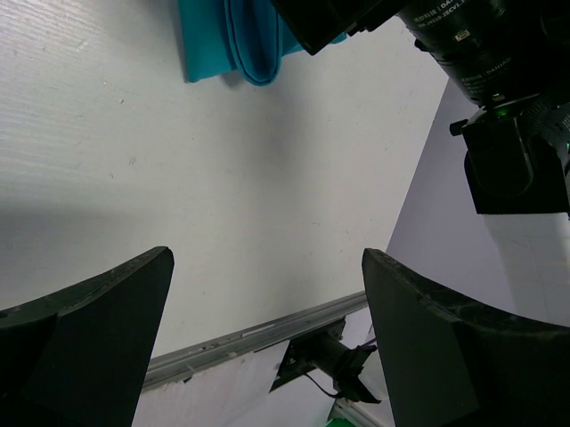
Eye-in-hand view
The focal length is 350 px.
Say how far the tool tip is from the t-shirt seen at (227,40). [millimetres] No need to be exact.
197
